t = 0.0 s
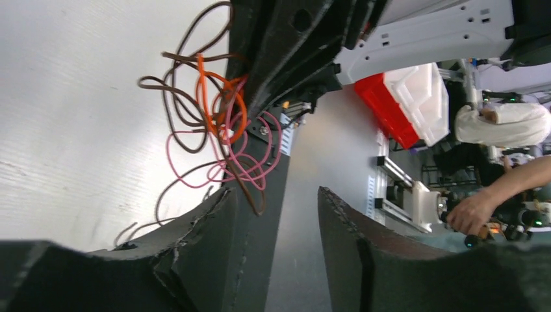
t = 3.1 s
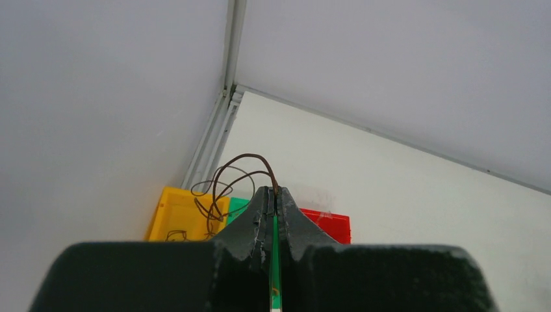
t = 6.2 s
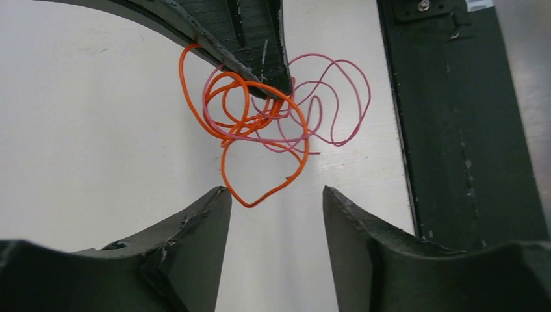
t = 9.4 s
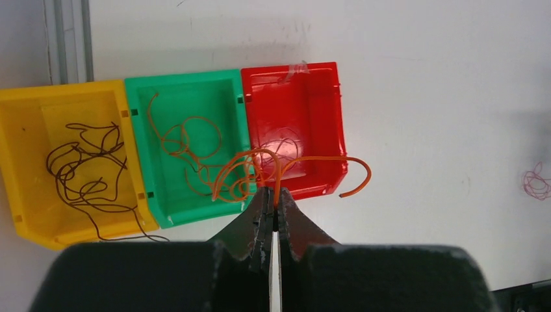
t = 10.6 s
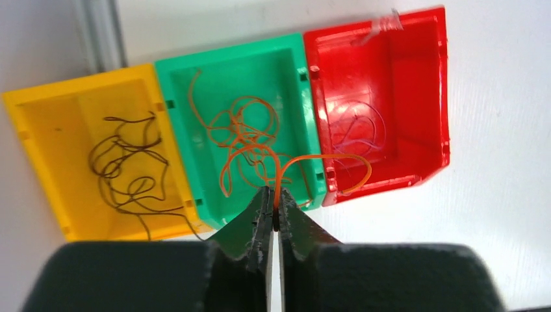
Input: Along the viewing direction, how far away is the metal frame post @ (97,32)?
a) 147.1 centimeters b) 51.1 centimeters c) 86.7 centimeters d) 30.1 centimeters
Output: d)
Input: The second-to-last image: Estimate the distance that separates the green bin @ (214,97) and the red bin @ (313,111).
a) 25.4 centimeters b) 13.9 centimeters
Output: b)
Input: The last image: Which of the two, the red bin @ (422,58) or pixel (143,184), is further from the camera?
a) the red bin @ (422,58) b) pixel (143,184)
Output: b)
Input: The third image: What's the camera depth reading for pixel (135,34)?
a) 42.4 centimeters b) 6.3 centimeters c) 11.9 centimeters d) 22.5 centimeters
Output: a)
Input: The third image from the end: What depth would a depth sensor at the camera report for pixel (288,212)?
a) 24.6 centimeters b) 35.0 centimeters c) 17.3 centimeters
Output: b)
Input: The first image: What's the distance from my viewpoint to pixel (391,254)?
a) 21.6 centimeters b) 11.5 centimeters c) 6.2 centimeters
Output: c)
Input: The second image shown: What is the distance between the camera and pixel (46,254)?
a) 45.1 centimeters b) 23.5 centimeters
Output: b)
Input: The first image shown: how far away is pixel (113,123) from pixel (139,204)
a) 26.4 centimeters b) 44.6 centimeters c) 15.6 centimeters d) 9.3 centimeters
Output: d)
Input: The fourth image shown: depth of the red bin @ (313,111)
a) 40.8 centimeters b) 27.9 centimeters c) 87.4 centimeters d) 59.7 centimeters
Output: a)
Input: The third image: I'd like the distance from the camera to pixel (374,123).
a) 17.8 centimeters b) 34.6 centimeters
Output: b)
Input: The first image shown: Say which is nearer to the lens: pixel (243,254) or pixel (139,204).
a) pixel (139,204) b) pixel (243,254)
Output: a)
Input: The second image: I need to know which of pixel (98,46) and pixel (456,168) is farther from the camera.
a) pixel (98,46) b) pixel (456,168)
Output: b)
